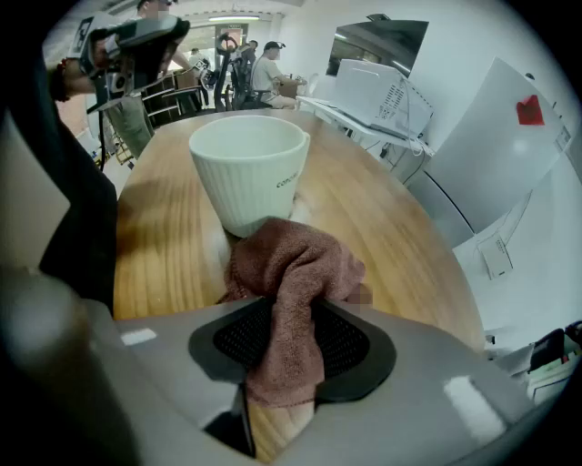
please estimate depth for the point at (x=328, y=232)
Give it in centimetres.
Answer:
16.8
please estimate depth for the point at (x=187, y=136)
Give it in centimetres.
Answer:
25.1
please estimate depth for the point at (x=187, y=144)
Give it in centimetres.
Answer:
23.0
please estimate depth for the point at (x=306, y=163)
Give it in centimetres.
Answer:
24.3
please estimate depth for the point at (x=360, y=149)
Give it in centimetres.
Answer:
33.6
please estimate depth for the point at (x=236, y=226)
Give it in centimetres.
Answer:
12.3
